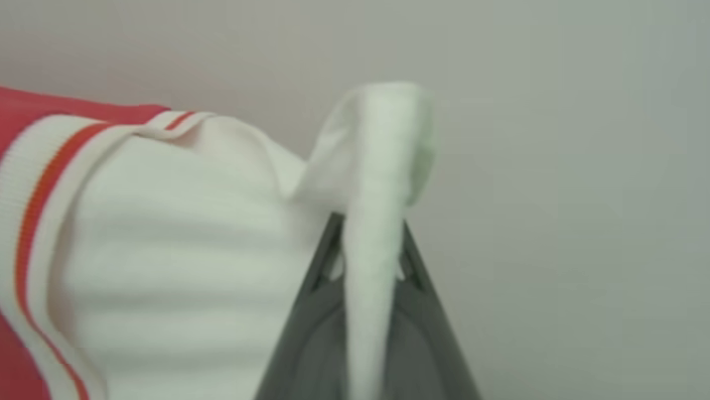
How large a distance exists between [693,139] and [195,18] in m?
0.267

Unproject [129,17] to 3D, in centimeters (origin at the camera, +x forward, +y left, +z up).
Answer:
(26.1, 12.1, 9.8)

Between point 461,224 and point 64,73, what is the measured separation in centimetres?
25.2

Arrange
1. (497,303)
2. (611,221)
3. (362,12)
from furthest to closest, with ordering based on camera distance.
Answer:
(497,303), (611,221), (362,12)

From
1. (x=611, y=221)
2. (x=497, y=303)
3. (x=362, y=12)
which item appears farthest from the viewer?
(x=497, y=303)

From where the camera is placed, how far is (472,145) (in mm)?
270

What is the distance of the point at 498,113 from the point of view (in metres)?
0.258

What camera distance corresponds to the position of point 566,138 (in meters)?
0.259

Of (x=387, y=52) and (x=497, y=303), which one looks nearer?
(x=387, y=52)

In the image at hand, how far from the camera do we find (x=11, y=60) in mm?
288

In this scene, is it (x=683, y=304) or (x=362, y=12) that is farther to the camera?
(x=683, y=304)

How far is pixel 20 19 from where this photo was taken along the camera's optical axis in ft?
0.894

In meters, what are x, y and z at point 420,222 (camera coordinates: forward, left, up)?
(0.303, -0.040, -0.013)

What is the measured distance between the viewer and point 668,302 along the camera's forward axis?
309 millimetres

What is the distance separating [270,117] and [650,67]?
19.8cm

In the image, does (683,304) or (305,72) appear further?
(683,304)

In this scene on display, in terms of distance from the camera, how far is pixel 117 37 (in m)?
0.269

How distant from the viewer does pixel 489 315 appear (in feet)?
1.111

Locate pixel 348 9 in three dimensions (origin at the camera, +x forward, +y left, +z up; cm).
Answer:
(24.1, 0.3, 9.4)

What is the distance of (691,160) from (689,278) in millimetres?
85

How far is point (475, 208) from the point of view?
29.2 centimetres

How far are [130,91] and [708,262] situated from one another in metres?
0.357

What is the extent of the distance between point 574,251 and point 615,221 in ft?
0.099
